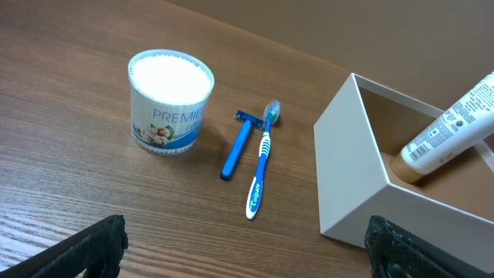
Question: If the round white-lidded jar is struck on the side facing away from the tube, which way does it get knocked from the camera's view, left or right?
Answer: Right

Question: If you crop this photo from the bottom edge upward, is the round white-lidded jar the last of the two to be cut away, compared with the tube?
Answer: Yes

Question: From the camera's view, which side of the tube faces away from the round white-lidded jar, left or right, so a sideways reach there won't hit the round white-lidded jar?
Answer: Right

